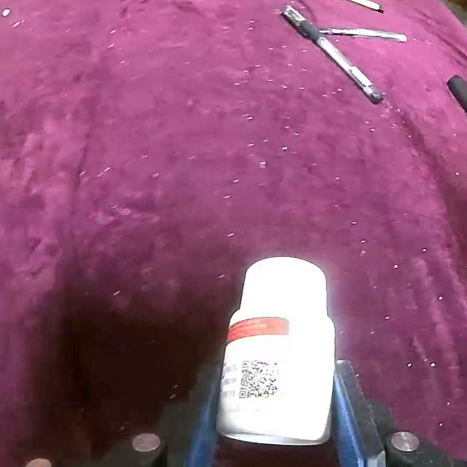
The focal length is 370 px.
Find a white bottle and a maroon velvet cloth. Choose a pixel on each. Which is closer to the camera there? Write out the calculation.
White bottle: at (281, 355), depth ~ 9.5 cm
Maroon velvet cloth: at (150, 136), depth ~ 18.0 cm
Compare the depths: 9.5 < 18.0
Closer: white bottle
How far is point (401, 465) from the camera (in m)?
0.070
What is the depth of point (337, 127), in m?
0.228
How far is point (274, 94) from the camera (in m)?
0.225
